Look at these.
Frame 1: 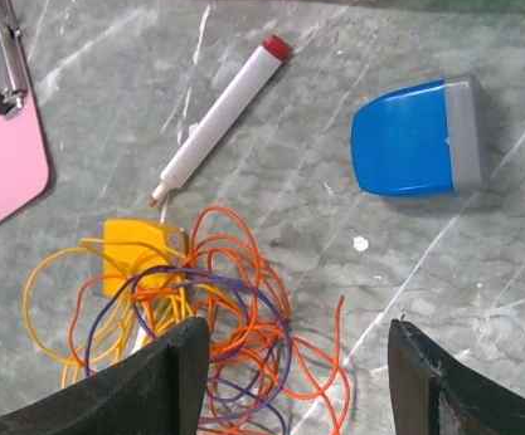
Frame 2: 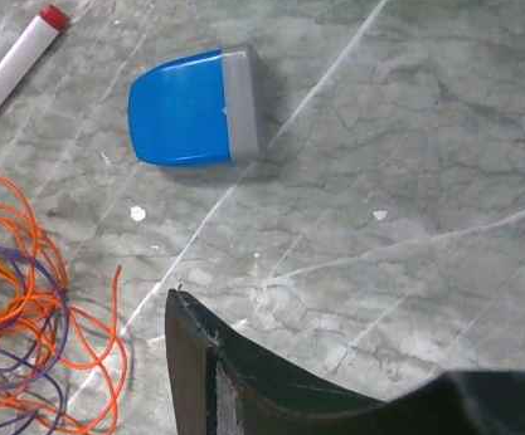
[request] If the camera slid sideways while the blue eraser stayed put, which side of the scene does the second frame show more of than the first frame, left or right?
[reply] right
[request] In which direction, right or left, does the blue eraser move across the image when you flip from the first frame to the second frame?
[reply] left
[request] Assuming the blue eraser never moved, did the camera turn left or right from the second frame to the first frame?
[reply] left
